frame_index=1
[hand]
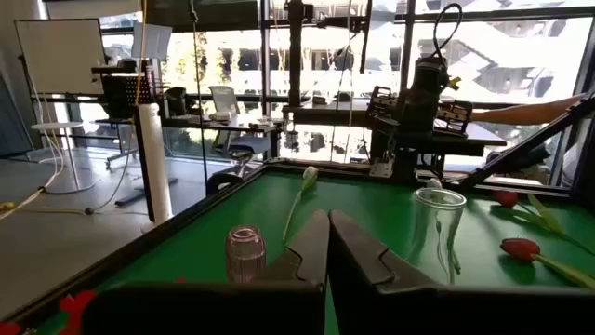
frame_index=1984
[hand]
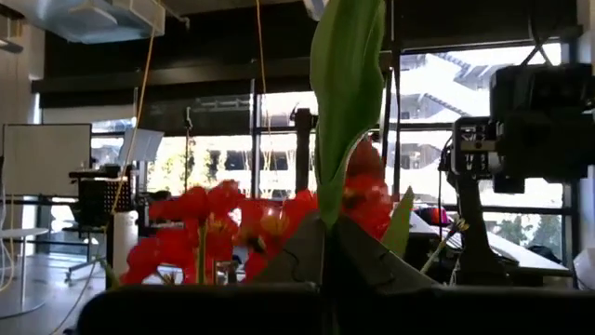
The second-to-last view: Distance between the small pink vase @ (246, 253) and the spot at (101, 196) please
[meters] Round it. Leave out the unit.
3.1

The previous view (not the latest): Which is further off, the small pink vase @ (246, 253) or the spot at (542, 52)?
spot at (542, 52)

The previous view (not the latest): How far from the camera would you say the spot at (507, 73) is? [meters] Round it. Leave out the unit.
3.0

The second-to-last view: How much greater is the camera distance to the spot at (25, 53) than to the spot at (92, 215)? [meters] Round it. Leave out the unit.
1.0

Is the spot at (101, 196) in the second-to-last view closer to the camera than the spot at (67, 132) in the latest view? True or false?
true

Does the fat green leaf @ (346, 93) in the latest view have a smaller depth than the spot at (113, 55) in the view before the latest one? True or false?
true

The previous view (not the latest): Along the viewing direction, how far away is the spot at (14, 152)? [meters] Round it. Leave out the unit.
3.7

